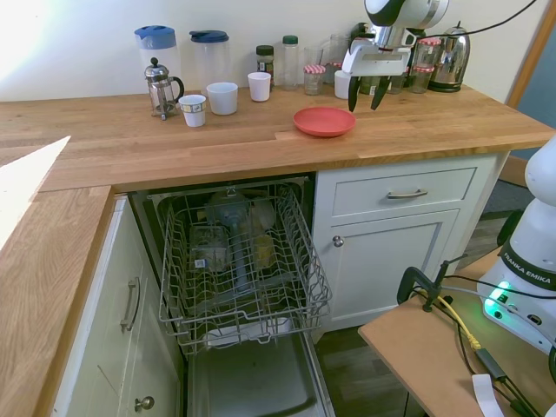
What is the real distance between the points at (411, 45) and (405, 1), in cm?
24.0
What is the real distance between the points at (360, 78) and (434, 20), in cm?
20.0
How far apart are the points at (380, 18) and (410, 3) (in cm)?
5.6
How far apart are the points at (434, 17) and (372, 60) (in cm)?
16.3
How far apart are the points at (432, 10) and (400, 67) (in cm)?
21.1
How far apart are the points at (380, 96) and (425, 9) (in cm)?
27.4
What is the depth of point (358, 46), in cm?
77.7
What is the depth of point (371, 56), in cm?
81.1
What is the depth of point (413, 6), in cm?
64.5
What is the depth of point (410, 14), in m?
0.657
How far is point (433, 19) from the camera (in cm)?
68.7
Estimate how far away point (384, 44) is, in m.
0.787
